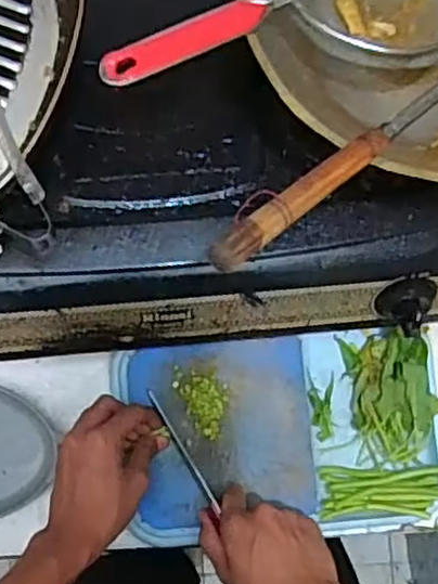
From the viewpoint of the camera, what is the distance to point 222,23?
0.52 metres

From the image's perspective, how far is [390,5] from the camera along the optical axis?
1.950 ft

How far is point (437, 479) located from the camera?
666 mm

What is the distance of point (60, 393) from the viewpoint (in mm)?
680

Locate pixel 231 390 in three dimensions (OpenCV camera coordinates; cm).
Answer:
(1.2, 9.3, 66.4)

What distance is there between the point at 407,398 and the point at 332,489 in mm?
111

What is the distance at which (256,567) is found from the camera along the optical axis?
549 millimetres

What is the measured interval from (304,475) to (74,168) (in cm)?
34.2

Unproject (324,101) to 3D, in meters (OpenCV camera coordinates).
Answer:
(0.080, -0.144, 0.569)

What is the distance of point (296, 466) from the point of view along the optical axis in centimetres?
65.8

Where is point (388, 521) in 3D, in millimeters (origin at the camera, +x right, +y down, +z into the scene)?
(163, 220, 669)

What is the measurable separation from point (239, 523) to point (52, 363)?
24.1 cm

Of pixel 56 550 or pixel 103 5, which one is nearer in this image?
pixel 56 550

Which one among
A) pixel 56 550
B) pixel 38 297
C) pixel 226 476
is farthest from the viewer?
pixel 226 476

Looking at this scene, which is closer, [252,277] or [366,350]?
[252,277]

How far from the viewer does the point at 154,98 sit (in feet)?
2.00

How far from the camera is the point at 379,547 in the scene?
4.852 feet

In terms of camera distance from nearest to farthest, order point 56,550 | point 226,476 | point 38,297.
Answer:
point 56,550, point 38,297, point 226,476

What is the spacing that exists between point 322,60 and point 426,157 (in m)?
0.12

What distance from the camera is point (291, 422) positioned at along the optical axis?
2.186ft

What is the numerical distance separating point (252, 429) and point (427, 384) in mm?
175

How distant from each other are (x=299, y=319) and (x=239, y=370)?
0.07 m

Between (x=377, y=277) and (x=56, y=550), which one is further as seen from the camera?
(x=377, y=277)
